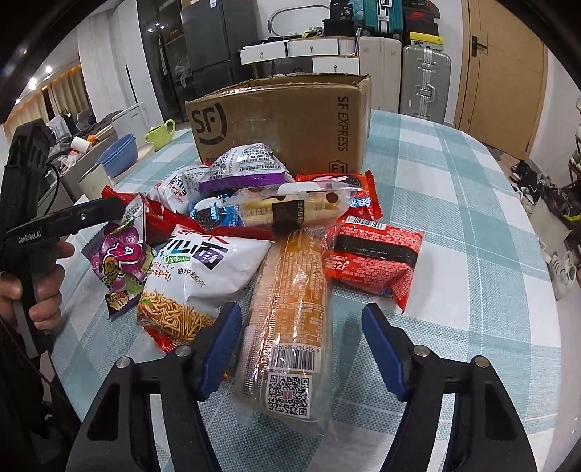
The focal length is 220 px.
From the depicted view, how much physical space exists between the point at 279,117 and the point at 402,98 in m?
1.729

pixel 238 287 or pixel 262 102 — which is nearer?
pixel 238 287

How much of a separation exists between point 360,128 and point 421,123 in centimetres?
37.1

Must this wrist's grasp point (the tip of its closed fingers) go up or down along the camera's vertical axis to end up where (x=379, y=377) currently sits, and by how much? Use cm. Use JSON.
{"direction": "down", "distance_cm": 4.2}

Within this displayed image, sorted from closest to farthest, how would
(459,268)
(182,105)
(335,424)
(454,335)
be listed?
(335,424), (454,335), (459,268), (182,105)

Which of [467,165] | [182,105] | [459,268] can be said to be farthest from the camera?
[182,105]

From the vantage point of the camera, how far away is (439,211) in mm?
207

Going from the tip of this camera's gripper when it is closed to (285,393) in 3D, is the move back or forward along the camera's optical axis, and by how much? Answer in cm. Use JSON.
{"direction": "back", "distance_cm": 4.8}

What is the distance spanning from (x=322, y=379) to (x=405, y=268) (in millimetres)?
85

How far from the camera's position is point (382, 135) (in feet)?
1.132

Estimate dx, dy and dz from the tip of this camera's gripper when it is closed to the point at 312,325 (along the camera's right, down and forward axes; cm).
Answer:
(0.5, -0.1, -2.7)

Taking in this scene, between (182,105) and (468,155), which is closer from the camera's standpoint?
(468,155)

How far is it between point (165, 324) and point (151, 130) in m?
0.984

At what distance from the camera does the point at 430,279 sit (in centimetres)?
15.7

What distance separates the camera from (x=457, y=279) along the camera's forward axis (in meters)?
0.153

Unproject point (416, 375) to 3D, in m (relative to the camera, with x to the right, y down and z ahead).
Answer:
(0.040, 0.043, 0.060)

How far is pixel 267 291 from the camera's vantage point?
4.77 inches

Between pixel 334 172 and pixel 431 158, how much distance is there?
0.196 metres

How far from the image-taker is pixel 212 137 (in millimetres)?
237

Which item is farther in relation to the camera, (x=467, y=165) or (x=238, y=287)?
(x=467, y=165)

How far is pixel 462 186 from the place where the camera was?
0.238 m

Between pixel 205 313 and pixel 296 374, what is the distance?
0.202ft

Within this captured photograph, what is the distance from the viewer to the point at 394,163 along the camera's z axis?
10.82 inches

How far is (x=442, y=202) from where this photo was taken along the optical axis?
217mm

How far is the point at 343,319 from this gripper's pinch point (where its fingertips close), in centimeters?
3.4

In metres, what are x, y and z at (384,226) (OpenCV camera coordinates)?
(0.061, -0.018, 0.156)

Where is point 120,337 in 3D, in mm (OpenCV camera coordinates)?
(-161, 77, 139)
